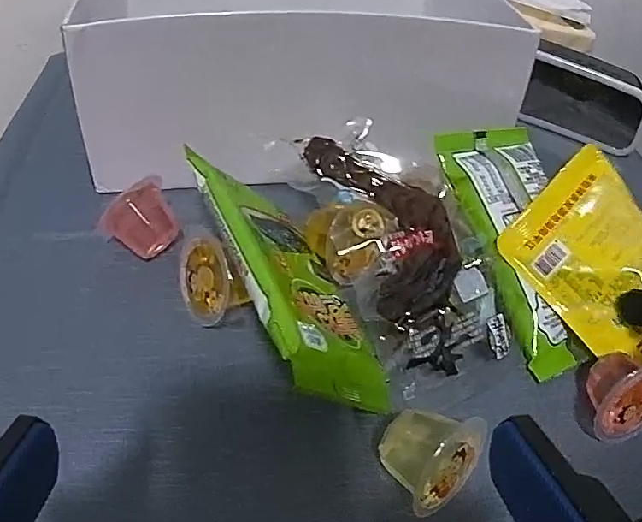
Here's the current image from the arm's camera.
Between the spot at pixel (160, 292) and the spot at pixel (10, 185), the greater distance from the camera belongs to the spot at pixel (10, 185).
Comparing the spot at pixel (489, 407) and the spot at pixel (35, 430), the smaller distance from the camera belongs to the spot at pixel (35, 430).
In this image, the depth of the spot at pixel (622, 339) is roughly 25.2 cm.
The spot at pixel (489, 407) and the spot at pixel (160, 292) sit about 17.9 cm from each other.
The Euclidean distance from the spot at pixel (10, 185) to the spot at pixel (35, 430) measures 29.5 cm.
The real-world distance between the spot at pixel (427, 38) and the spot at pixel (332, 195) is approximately 11.0 cm.
